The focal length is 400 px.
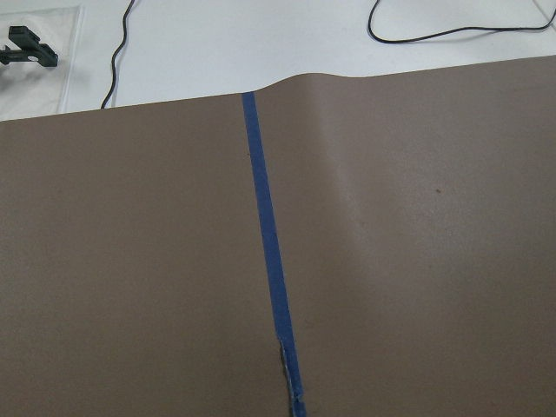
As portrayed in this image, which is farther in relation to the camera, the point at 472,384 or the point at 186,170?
the point at 186,170

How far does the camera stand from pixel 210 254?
10.38 inches

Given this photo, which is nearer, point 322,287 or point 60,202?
point 322,287

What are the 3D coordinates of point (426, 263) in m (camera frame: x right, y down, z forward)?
(0.094, 0.034, 0.256)

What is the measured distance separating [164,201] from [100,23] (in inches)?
15.38

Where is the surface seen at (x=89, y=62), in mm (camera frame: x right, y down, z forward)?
(-237, -187, 507)

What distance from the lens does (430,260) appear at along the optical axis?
0.257 meters

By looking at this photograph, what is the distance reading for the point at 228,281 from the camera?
25.4 cm

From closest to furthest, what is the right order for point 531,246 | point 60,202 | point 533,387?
point 533,387
point 531,246
point 60,202

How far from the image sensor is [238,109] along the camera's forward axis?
324 mm

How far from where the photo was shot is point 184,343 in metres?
0.237

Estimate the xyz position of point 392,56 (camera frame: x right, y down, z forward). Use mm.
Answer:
(142, -194, 505)

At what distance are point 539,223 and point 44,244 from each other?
330 mm

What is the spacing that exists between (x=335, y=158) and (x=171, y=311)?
15.5 centimetres

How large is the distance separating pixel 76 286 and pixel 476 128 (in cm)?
30.6

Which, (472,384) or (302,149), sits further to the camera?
(302,149)

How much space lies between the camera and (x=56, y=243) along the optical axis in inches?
10.67

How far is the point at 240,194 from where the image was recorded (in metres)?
0.286

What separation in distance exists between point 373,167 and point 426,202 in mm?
45

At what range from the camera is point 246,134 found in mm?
312

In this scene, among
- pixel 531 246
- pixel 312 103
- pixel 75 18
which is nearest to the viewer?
pixel 531 246

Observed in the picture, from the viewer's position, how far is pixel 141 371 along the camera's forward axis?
230 millimetres

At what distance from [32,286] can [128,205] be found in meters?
0.078
